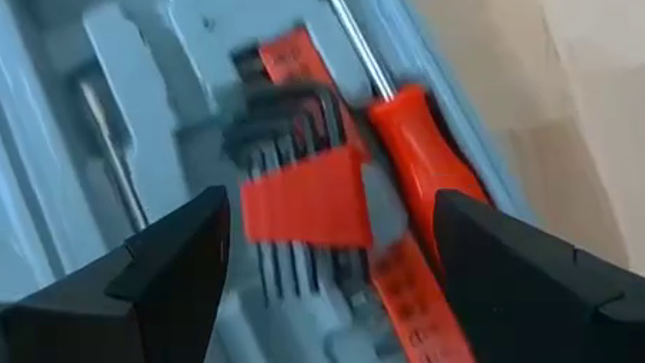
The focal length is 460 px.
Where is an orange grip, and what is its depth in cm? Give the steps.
Position in the image: (433, 169)
Edges: (402, 185), (456, 157)
Size in the image = sqrt((456 - 402)^2 + (185 - 157)^2) = 61 px
Actual size ≈ 1.8 cm
Depth = focal length * actual size / size in the image = 460 * 1.8 / 61 = 13.6 cm
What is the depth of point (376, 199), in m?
0.139
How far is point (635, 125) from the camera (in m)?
0.168
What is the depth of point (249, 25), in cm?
15.1
